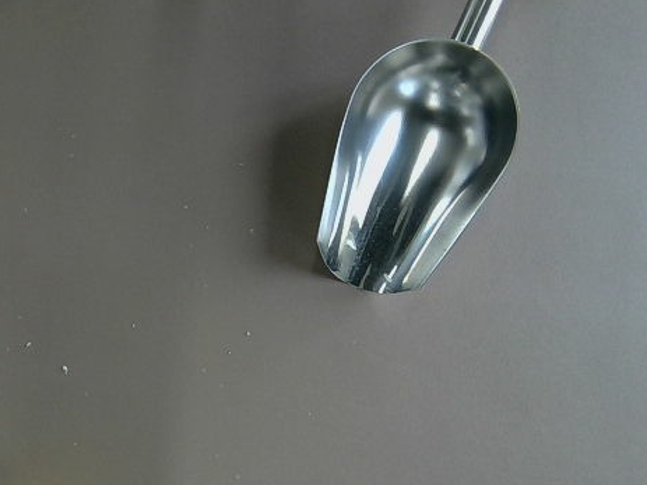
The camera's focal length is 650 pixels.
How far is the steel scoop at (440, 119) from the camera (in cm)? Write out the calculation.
Physical size ~ 9.5 cm
Edges: (354, 93), (513, 141)
Size in the image = sqrt((513 - 354)**2 + (141 - 93)**2) = 166 px
Depth = focal length * physical size / size in the image = 650 * 9.5 / 166 = 37.2 cm
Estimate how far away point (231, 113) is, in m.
0.41
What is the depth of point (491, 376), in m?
0.40
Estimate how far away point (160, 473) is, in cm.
39.5
